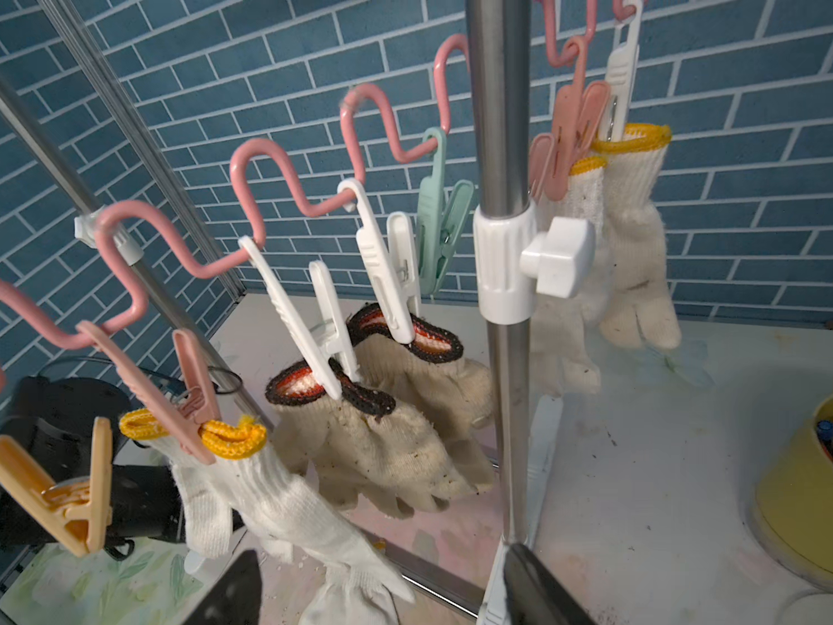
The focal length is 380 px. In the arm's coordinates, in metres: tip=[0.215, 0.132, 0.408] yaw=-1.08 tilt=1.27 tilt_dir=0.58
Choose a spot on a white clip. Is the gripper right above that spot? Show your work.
White clip: pixel (395, 322)
Going straight down, the gripper lands: below the picture
Error right in the picture: about 0.004 m
Error up in the picture: about 0.115 m
Picture right, in the arm's axes = (cos(yaw), sin(yaw)) = (cos(-1.08), sin(-1.08)) = (0.471, -0.882)
Picture up, in the arm's axes = (-sin(yaw), cos(yaw)) = (0.882, 0.471)
Move = error right * picture right + error up * picture up = 0.004 * (0.471, -0.882) + 0.115 * (0.882, 0.471) = (0.103, 0.051) m
New position = tip + move = (0.215, 0.132) + (0.103, 0.051) = (0.318, 0.183) m
Length of the move = sqrt(0.103^2 + 0.051^2) = 0.115 m
Lined up (within 0.02 m)? 0.115 >= 0.02, so no
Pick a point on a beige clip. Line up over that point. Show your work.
Beige clip: pixel (68, 508)
Going straight down, the gripper lands: below the picture
Error right in the picture: about -0.166 m
Error up in the picture: about 0.046 m
Picture right, in the arm's axes = (cos(yaw), sin(yaw)) = (cos(-1.08), sin(-1.08)) = (0.471, -0.882)
Picture up, in the arm's axes = (-sin(yaw), cos(yaw)) = (0.882, 0.471)
Move = error right * picture right + error up * picture up = -0.166 * (0.471, -0.882) + 0.046 * (0.882, 0.471) = (-0.038, 0.168) m
New position = tip + move = (0.215, 0.132) + (-0.038, 0.168) = (0.177, 0.300) m
Length of the move = sqrt((-0.038)^2 + 0.168^2) = 0.172 m
Lined up before moving (within 0.02 m)? 0.172 >= 0.02, so no
